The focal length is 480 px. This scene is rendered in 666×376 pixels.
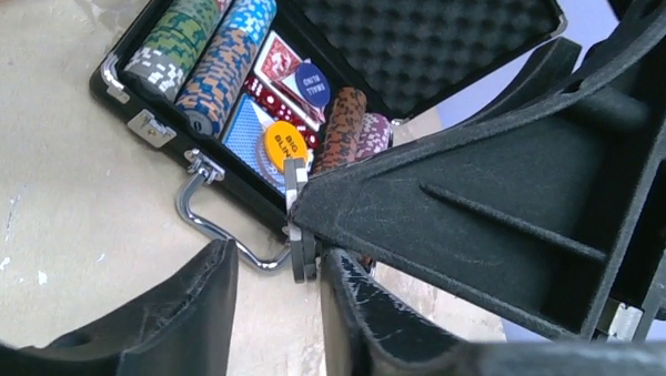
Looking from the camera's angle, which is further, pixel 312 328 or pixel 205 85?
pixel 312 328

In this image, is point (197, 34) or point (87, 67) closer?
point (87, 67)

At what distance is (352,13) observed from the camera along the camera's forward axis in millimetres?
484

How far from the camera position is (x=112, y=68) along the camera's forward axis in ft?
0.991

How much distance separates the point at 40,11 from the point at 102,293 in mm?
197

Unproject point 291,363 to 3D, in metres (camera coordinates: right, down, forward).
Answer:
(-0.035, 0.143, 0.395)

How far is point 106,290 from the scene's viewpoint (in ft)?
0.964

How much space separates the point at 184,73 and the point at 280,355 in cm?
23.4

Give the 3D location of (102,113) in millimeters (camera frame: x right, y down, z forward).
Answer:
(-163, -53, 325)

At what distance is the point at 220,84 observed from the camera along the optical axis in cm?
35.7

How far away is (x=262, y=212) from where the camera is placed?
388 millimetres

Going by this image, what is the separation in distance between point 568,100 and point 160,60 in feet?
0.898

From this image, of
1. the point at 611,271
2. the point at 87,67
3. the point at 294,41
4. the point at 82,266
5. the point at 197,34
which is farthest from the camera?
the point at 294,41

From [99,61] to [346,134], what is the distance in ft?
0.767

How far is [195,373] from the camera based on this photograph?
82 millimetres

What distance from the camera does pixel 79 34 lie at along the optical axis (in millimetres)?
327

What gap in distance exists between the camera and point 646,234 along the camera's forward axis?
13.3cm

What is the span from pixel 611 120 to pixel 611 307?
49 millimetres

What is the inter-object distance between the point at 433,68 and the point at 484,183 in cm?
41.9

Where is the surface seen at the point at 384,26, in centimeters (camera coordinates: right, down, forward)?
(5.3, -16.9, 49.3)

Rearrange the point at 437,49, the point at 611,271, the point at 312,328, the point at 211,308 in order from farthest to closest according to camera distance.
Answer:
the point at 437,49 → the point at 312,328 → the point at 611,271 → the point at 211,308

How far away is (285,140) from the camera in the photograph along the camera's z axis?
0.411 m

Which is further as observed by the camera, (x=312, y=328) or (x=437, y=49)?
(x=437, y=49)
